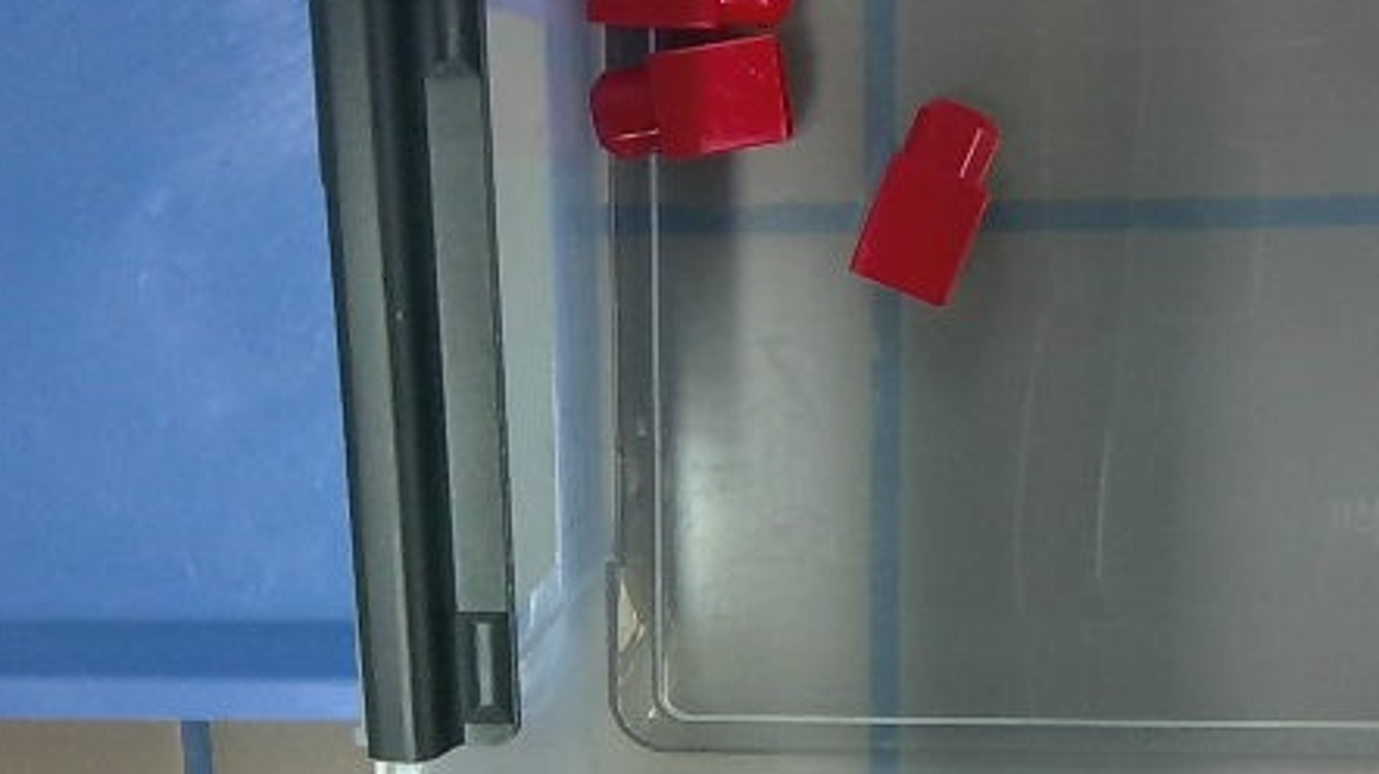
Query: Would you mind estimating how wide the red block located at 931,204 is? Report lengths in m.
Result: 0.033
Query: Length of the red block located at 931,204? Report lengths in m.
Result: 0.058
